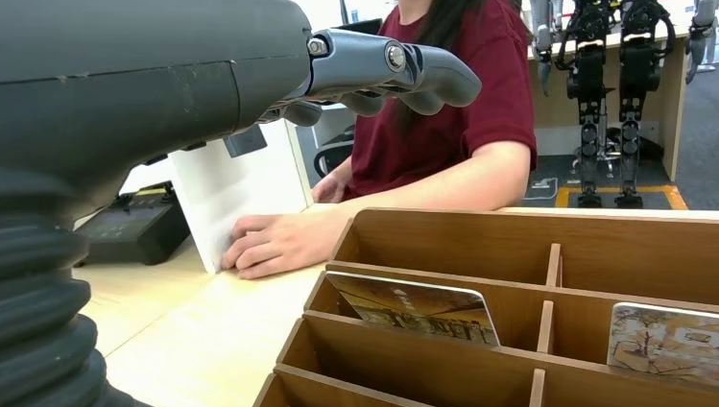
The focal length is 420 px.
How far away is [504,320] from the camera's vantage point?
0.16 m

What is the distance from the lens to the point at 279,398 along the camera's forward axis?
0.17m

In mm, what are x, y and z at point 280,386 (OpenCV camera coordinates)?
(-32, 74, 167)

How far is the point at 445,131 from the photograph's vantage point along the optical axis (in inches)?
26.78

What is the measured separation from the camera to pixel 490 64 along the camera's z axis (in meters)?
0.58

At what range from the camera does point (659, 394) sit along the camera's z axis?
0.12 meters

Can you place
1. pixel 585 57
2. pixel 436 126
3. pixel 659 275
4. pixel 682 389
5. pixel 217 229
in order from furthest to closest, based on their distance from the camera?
pixel 585 57 → pixel 436 126 → pixel 217 229 → pixel 659 275 → pixel 682 389

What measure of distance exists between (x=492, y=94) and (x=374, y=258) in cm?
43.3

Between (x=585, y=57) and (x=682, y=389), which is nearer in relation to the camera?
(x=682, y=389)

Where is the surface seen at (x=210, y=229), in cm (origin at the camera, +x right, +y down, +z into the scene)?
(-16.8, 3.0, 47.2)

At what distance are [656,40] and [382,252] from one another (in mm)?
1974

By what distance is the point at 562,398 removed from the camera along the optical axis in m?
0.13

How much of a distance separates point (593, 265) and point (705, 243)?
36mm

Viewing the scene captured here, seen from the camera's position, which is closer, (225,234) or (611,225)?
(611,225)

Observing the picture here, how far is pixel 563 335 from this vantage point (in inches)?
5.91

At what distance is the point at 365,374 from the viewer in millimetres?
180

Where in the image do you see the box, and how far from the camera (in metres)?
[574, 272], 0.166 metres

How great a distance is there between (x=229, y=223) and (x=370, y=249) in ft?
1.06
